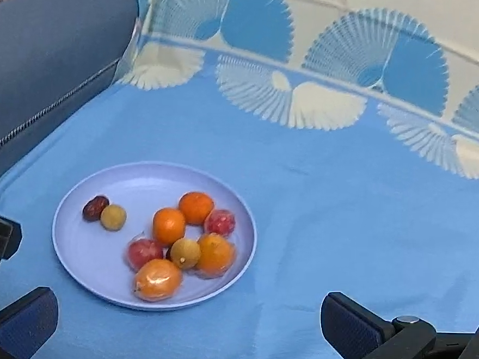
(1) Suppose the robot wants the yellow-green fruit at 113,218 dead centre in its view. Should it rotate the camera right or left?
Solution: left
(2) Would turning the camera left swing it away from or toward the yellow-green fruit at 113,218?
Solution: toward
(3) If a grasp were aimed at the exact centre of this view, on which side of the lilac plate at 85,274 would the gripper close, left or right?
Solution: right
